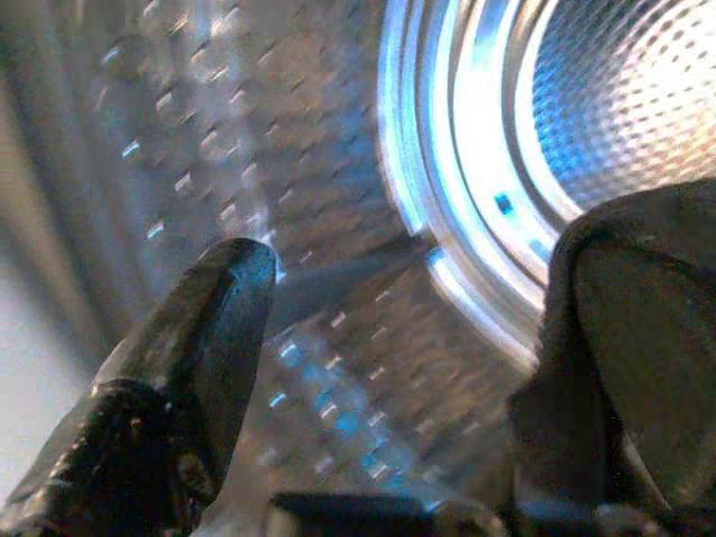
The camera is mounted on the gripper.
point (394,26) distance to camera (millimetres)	447
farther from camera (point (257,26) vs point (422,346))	point (422,346)
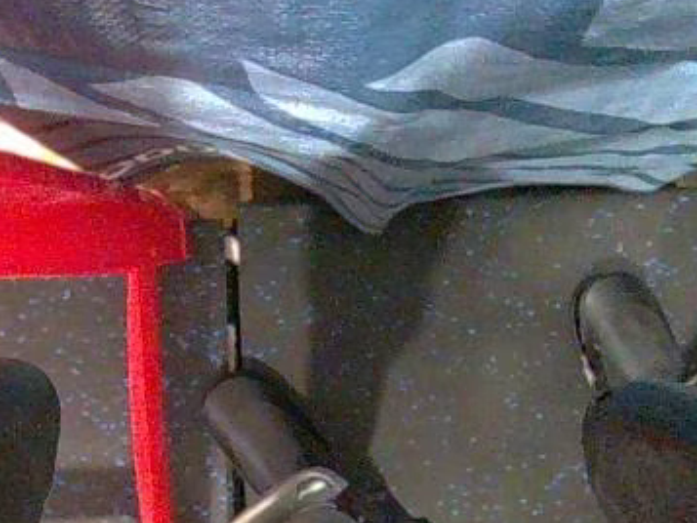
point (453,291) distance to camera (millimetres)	643
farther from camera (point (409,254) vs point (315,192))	point (409,254)
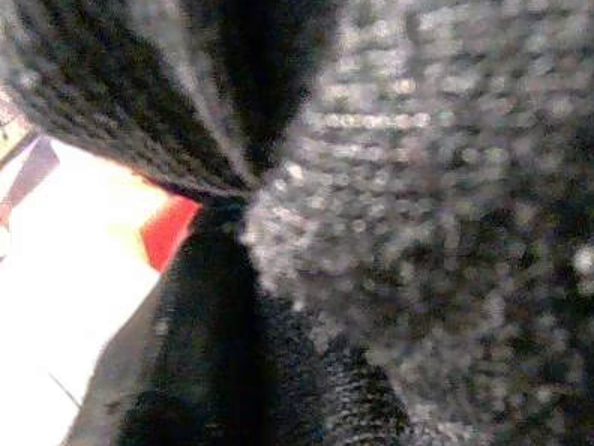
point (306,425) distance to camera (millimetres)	68
